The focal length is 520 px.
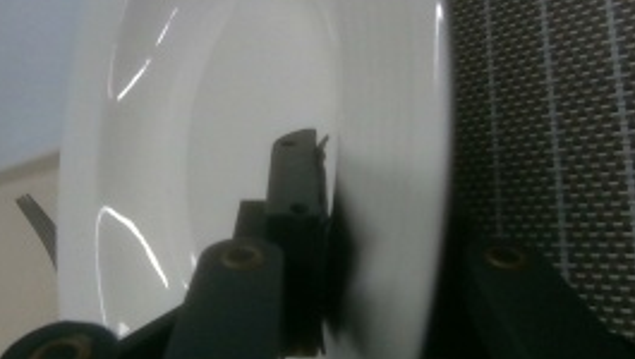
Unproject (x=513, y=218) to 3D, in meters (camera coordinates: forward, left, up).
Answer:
(0.127, -0.047, -0.009)

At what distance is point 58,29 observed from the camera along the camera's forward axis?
14.62 inches

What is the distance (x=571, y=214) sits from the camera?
4.71 inches

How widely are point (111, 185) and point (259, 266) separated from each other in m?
0.163

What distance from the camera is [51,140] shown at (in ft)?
1.115

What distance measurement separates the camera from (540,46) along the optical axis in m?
0.129

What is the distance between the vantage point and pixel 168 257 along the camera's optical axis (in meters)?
0.195

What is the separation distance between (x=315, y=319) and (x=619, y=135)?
0.081 m

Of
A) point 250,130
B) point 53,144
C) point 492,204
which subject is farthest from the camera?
point 53,144

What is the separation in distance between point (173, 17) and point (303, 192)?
13.9 cm

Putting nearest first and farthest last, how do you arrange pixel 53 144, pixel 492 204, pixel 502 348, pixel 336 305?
pixel 502 348 → pixel 336 305 → pixel 492 204 → pixel 53 144

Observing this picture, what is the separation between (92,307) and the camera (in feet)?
0.664

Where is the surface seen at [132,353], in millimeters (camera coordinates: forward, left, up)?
(63, 22, -21)

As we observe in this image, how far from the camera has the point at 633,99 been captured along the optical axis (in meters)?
0.113

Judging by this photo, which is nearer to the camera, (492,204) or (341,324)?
(341,324)

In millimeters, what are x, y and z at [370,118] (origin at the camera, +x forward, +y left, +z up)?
(76, -8, 9)

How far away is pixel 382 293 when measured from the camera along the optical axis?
0.074 metres

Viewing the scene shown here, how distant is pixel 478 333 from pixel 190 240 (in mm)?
138

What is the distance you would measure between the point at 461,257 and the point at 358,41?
1.36 inches

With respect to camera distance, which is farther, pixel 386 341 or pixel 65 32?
pixel 65 32

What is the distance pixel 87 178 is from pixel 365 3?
17.8 centimetres

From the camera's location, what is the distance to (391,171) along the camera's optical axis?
7.3 cm

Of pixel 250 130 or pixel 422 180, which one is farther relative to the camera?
pixel 250 130
